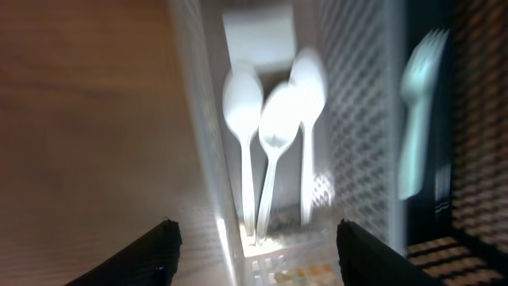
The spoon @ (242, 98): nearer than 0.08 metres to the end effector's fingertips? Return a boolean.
false
